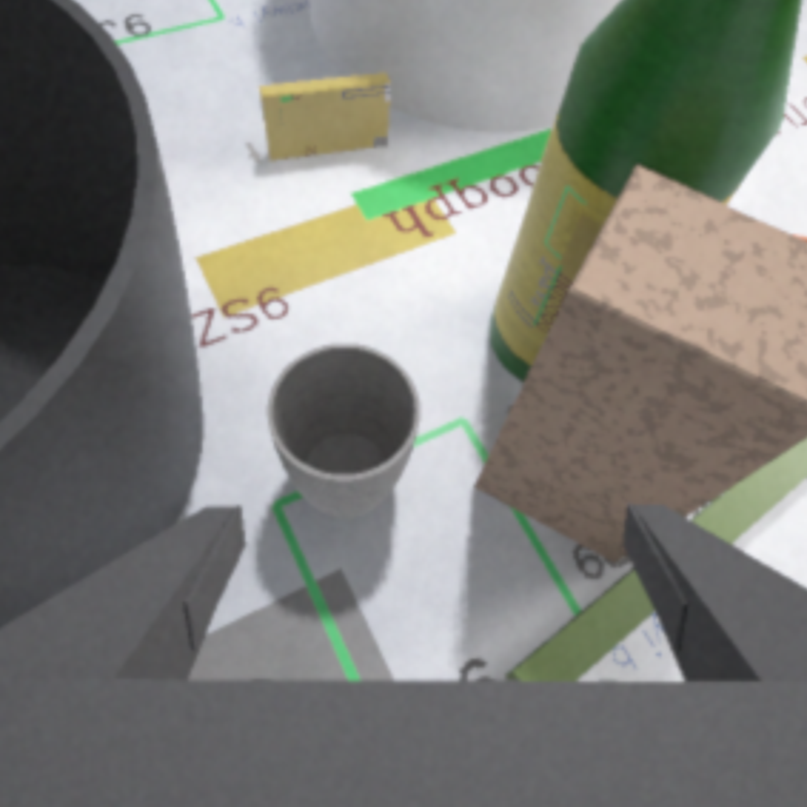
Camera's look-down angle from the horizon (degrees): 63 degrees
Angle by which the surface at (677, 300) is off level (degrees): 0 degrees
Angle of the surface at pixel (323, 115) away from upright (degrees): 0 degrees
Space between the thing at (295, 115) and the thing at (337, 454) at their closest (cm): 14.2 centimeters
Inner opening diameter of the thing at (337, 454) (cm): 4.3 centimeters
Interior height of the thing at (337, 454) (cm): 5.5 centimeters
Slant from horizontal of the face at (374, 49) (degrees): 88 degrees
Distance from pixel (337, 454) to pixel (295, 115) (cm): 15.9 centimeters
